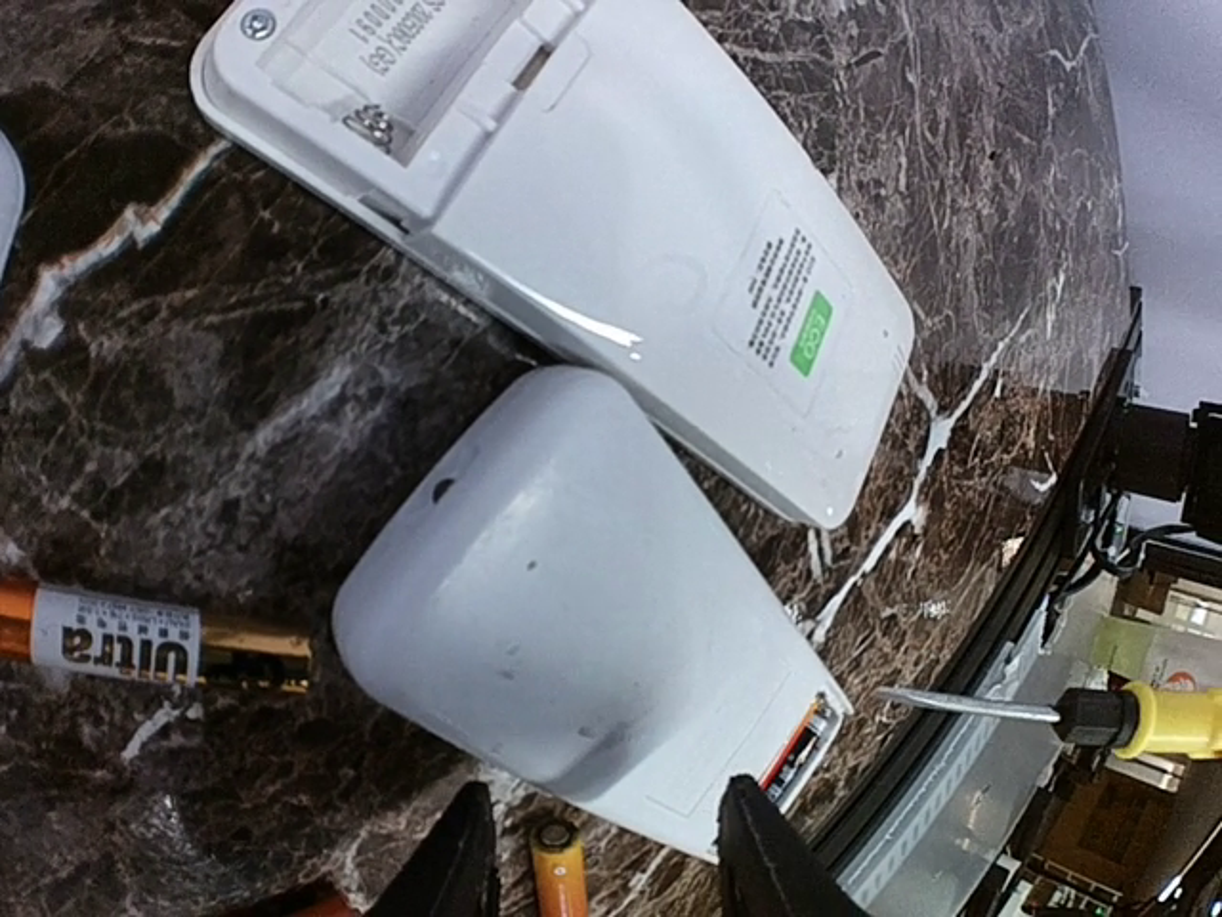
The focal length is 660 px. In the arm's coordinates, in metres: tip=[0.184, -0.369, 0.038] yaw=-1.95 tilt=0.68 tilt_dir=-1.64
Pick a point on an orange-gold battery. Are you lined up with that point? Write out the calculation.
Orange-gold battery: pixel (558, 858)
Going straight down, the gripper lands at: (586, 788)
Error right in the image ≈ 0.000 m
Error up in the image ≈ -0.025 m
Image right, in the arm's axes = (cos(yaw), sin(yaw)) = (cos(-1.95), sin(-1.95)) = (-0.370, -0.929)
Image up, in the arm's axes = (-sin(yaw), cos(yaw)) = (0.929, -0.370)
Move = error right × image right + error up × image up = 0.000 × (-0.370, -0.929) + (-0.025) × (0.929, -0.370) = (-0.023, 0.009) m
Target = tip + move = (0.184, -0.369) + (-0.023, 0.009) = (0.161, -0.360) m
Distance to move = √((-0.023)² + 0.009²) = 0.025 m
Lined up (within 0.02 m)? 0.025 ≥ 0.02, so no
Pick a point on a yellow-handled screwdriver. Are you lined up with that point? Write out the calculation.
Yellow-handled screwdriver: pixel (1135, 721)
Going straight down, the gripper lands at: (586, 788)
Error right in the image ≈ 0.103 m
Error up in the image ≈ -0.010 m (measured parallel to the ground, though from here the point appears above the landing spot)
Image right, in the arm's axes = (cos(yaw), sin(yaw)) = (cos(-1.95), sin(-1.95)) = (-0.370, -0.929)
Image up, in the arm's axes = (-sin(yaw), cos(yaw)) = (0.929, -0.370)
Move = error right × image right + error up × image up = 0.103 × (-0.370, -0.929) + (-0.010) × (0.929, -0.370) = (-0.047, -0.092) m
Target = tip + move = (0.184, -0.369) + (-0.047, -0.092) = (0.137, -0.461) m
Distance to move = √((-0.047)² + (-0.092)²) = 0.103 m
Lined up (within 0.02 m)? 0.103 ≥ 0.02, so no
